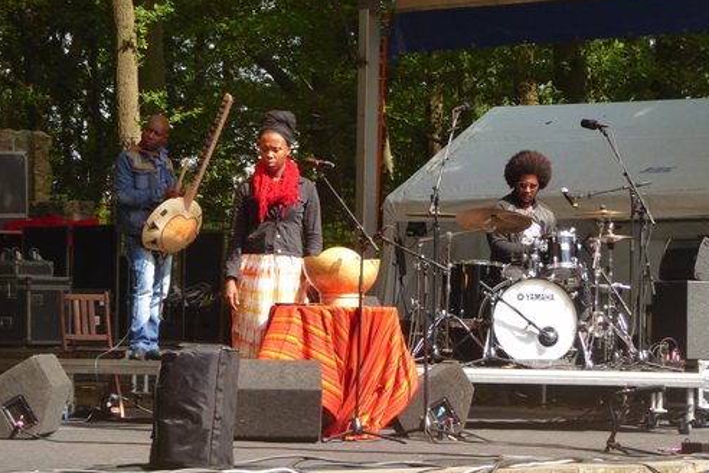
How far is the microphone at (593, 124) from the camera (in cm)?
2000.0
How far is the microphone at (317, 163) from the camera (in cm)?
1725.0
